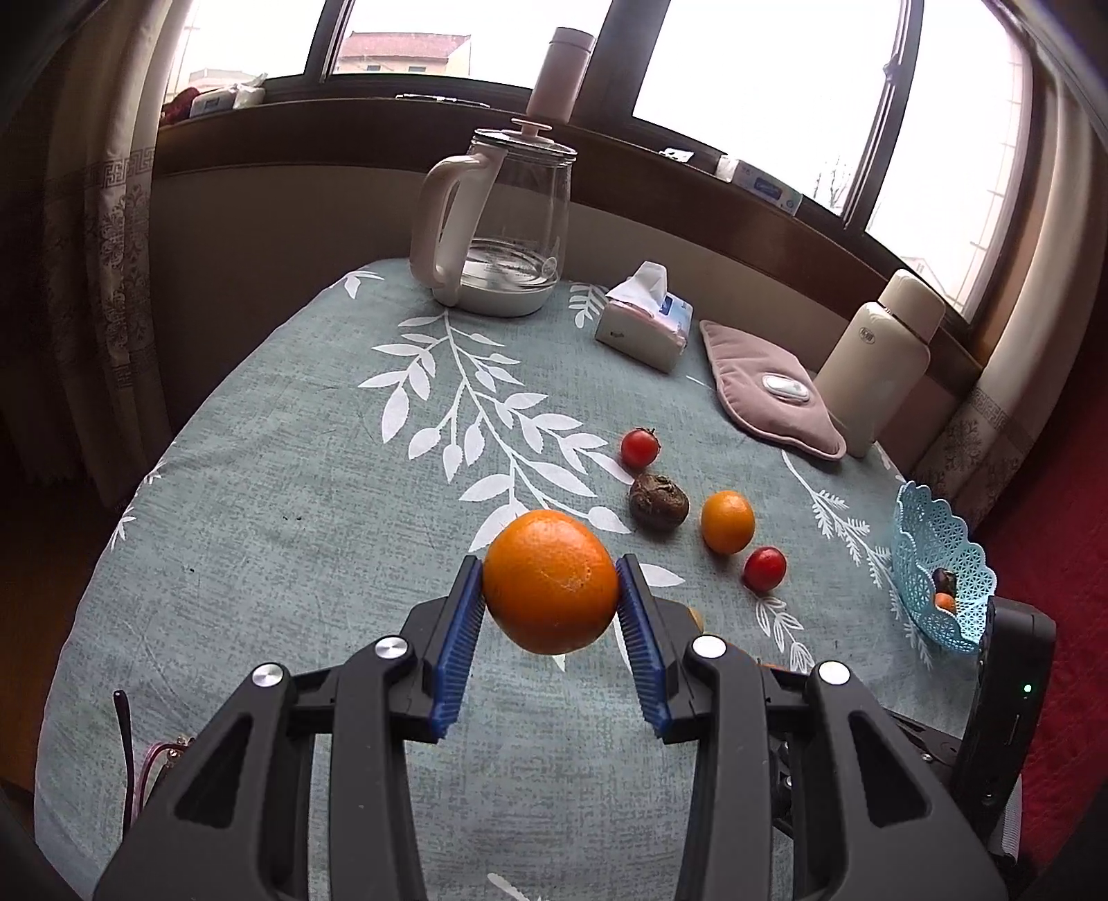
> Which is it in the photo: is the pink padded warmer at column 740, row 357 up or down from the orange at column 548, row 580?
Up.
> If the pink padded warmer at column 740, row 357 stays put, which way does the orange at column 548, row 580 go to reach it, right or left?
Right.
> The pink padded warmer at column 740, row 357 is staying where it is; to get the orange at column 548, row 580 there, must it go farther from the camera or closer to it?
Farther.
> Does the orange at column 548, row 580 measure wider than 50 mm? (Y/N)
N.
